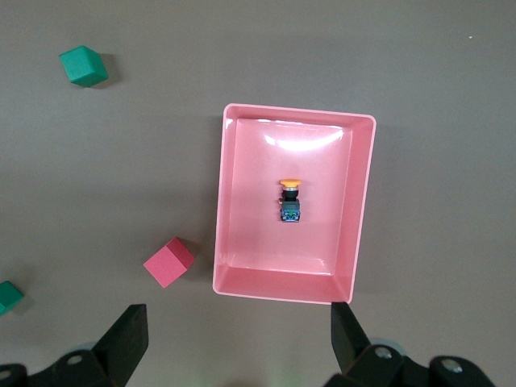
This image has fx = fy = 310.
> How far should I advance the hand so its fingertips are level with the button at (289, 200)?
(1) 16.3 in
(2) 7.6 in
(1) 16.3 in
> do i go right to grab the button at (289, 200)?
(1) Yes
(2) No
(1) Yes
